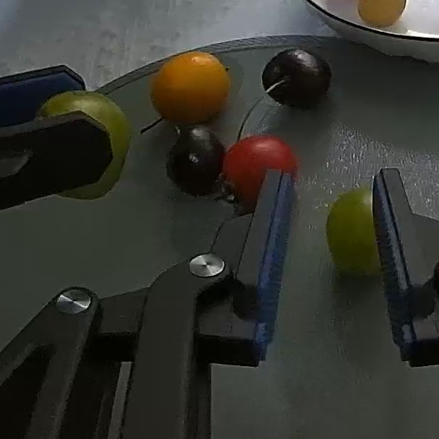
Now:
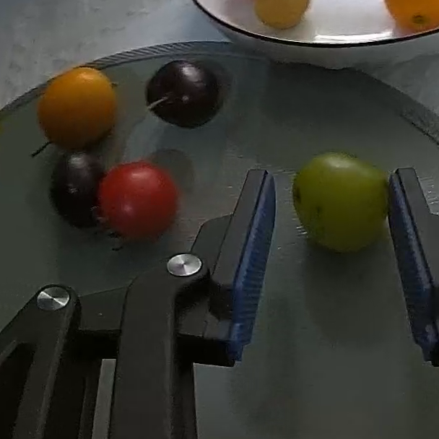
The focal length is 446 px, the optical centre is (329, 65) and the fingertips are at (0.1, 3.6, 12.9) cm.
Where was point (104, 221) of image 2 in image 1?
[232, 186]
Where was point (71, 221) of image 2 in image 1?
[188, 190]
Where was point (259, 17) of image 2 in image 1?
[361, 15]
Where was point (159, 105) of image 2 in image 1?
[275, 88]
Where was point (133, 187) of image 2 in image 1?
[258, 156]
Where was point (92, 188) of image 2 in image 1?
[215, 158]
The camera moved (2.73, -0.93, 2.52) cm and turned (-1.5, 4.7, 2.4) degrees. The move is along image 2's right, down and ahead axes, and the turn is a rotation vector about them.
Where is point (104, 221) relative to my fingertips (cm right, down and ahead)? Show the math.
Match in image 1: (232, 186)
Lens distortion: too large to triangulate
Estimated depth ≈ 12.5 cm
Right of the camera ≈ -7.3 cm
Down from the camera ≈ 5.1 cm
From the fingertips = (right, down, depth) − fingertips = (-7.3, 5.1, 12.5) − (0.1, 3.6, 12.9) = (-7.4, 1.5, -0.4) cm
Between the fingers? no
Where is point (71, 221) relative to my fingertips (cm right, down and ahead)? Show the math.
Match in image 1: (188, 190)
Lens distortion: too large to triangulate
Estimated depth ≈ 13.5 cm
Right of the camera ≈ -9.4 cm
Down from the camera ≈ 5.7 cm
From the fingertips = (right, down, depth) − fingertips = (-9.4, 5.7, 13.5) − (0.1, 3.6, 12.9) = (-9.5, 2.1, 0.6) cm
Between the fingers? no
